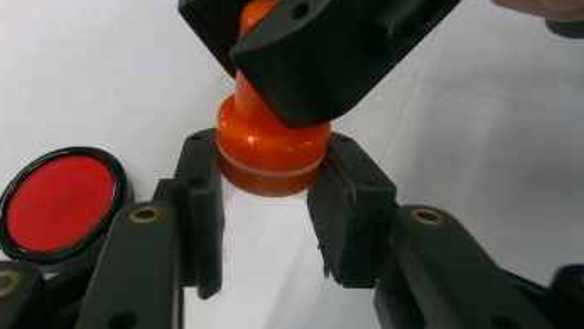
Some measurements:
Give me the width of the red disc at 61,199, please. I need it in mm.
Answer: about 56 mm
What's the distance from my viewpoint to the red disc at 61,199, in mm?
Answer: about 184 mm
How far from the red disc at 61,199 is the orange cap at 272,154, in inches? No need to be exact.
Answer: about 6 in
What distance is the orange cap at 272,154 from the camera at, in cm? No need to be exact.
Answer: about 8 cm
